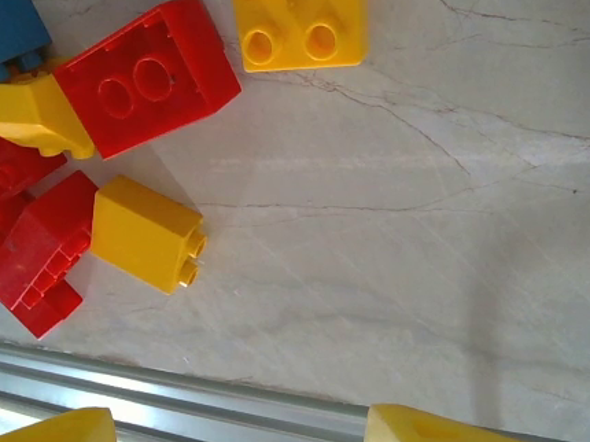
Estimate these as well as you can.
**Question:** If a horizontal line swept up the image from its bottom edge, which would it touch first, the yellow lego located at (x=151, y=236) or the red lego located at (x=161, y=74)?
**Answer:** the yellow lego

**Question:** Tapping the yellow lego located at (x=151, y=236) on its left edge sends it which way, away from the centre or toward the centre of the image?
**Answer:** toward the centre

